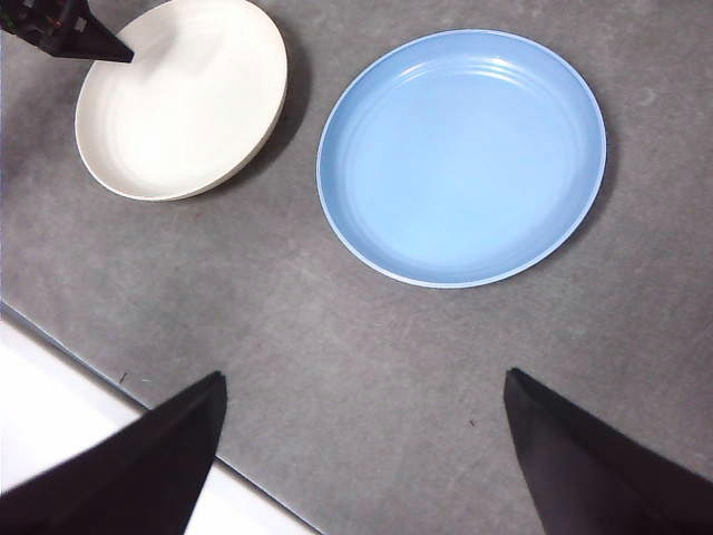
Query: Work out which of the spot at pixel column 665, row 123 and the spot at pixel column 132, row 173 is closer to the camera.
Result: The spot at pixel column 665, row 123
Query: The spot at pixel column 231, row 388 vs the spot at pixel column 123, row 506: is the first one nearer the camera? Yes or no?
Result: No
Query: In this picture, how far from the camera is the spot at pixel column 225, row 489, in cm?
Result: Roughly 34.8 cm
